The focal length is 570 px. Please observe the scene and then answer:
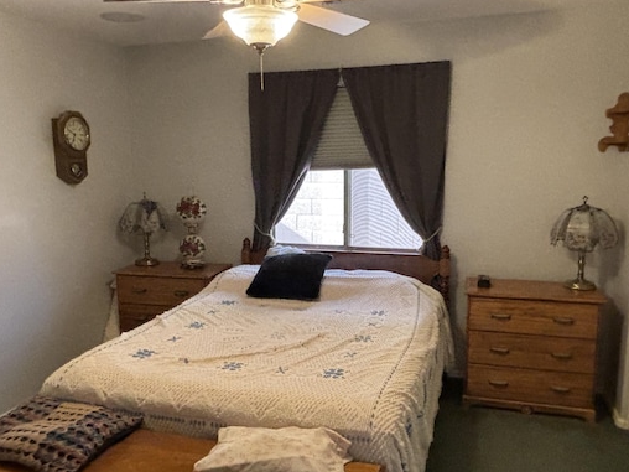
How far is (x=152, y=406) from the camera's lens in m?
2.10

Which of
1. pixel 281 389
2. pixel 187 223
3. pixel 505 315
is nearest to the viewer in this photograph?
pixel 281 389

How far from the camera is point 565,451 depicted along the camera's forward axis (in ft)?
9.36

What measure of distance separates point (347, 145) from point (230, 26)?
1.84 m

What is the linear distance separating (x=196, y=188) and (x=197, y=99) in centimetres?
64

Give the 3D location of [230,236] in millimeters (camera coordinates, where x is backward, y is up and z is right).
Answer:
(-4174, -1, -613)

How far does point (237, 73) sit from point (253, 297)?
1.63 metres

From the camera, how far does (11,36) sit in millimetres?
3263

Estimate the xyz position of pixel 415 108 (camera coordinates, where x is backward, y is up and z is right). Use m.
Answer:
(-3.65, 0.81, 0.64)

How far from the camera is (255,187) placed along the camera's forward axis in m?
4.00

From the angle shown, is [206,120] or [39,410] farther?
[206,120]

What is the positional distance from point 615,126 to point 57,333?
12.0 feet

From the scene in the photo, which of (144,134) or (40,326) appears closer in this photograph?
(40,326)

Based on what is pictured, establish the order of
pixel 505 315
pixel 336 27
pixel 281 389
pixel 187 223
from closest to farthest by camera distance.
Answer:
pixel 281 389
pixel 336 27
pixel 505 315
pixel 187 223

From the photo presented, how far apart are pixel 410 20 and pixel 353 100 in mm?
592

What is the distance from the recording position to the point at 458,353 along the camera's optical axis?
382cm

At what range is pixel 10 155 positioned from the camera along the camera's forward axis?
326 centimetres

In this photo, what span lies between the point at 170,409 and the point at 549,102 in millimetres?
2807

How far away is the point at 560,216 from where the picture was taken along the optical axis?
3444 millimetres

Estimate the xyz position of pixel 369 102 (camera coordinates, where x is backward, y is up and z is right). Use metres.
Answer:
(-3.70, 0.86, 0.35)

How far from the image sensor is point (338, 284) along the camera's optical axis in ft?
11.3

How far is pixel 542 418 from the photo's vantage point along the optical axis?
3.21 metres

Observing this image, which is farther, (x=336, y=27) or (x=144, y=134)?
(x=144, y=134)
